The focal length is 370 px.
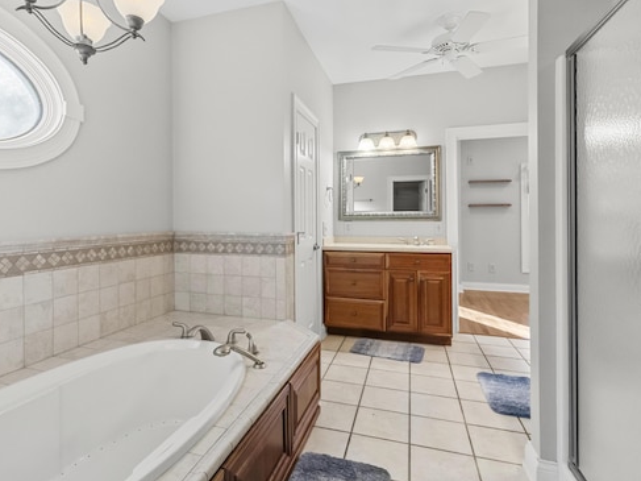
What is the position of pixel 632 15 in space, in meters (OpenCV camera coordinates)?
(0.92, -0.67, 1.18)

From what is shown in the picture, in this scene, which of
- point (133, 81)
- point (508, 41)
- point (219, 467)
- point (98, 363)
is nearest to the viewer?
point (219, 467)

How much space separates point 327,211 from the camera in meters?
4.01

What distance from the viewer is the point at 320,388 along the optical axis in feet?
7.70

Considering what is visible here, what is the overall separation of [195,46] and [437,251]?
102 inches

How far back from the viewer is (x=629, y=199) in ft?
3.95

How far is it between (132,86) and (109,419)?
1.96m

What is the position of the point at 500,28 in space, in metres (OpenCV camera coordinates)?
(1.44, -1.71, 3.11)

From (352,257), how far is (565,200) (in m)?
2.13

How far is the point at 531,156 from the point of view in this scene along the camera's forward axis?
5.85ft

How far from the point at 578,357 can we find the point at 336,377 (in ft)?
5.22

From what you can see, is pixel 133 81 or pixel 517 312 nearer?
pixel 133 81

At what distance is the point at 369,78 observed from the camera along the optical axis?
13.3 feet

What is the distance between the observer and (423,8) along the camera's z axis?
274 cm

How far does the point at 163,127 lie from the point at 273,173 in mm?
895

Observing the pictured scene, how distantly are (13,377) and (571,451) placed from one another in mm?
2355

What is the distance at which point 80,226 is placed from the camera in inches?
76.2

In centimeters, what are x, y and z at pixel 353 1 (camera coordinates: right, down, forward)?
(22, -166, 261)

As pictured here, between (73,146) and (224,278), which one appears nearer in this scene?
(73,146)

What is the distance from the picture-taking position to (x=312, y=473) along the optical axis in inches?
65.8

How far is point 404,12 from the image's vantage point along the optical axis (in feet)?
9.10

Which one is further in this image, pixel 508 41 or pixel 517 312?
pixel 517 312

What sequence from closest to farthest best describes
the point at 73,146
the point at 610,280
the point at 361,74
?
the point at 610,280 → the point at 73,146 → the point at 361,74
